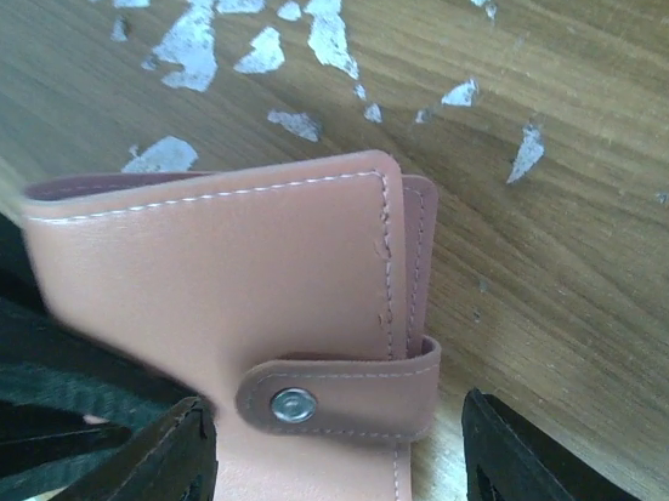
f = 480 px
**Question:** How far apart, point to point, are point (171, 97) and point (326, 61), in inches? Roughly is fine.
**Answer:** approximately 2 inches

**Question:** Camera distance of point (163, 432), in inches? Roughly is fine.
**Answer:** approximately 3 inches

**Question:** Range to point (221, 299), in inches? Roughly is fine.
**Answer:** approximately 4 inches

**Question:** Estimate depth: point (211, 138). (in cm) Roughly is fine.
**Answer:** approximately 16 centimeters

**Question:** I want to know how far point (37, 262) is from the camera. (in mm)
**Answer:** approximately 88 millimeters

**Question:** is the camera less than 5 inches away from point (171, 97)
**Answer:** nope

